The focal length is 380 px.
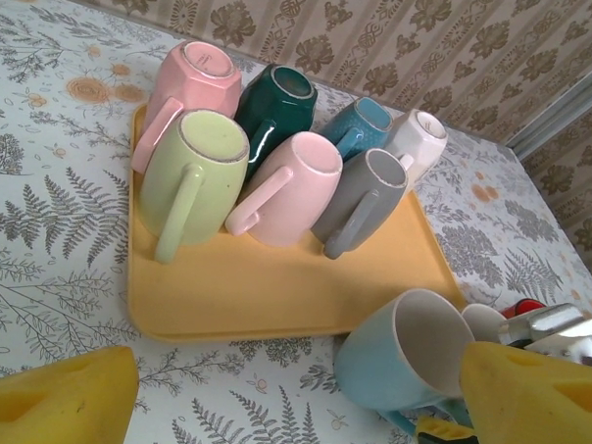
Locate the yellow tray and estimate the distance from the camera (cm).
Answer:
[271, 300], 35.7 cm

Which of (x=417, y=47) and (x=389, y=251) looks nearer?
(x=389, y=251)

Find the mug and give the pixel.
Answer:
(404, 354)

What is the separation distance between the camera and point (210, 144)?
0.287 meters

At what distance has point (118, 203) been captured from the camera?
34.4cm

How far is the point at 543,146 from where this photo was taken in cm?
86.4

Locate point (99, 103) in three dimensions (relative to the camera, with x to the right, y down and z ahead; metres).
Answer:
(-0.207, -0.125, 0.398)

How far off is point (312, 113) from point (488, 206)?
425 mm

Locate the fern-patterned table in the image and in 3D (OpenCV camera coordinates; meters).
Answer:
(54, 231), at (-0.195, 0.008, 0.304)

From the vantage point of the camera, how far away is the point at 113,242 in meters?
0.322

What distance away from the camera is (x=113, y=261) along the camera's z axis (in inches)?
12.32

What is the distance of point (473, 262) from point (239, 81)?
40.9 centimetres

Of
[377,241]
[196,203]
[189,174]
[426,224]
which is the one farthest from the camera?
[426,224]

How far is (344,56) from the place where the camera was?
2.114ft

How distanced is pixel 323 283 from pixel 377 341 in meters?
0.119

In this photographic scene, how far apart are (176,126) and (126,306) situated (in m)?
0.145

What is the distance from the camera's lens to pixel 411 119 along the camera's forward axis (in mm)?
453

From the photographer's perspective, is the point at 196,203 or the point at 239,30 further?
the point at 239,30

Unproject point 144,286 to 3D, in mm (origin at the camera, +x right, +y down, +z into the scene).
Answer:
(-124, 53, 309)

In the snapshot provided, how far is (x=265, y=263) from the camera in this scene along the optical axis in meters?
0.379
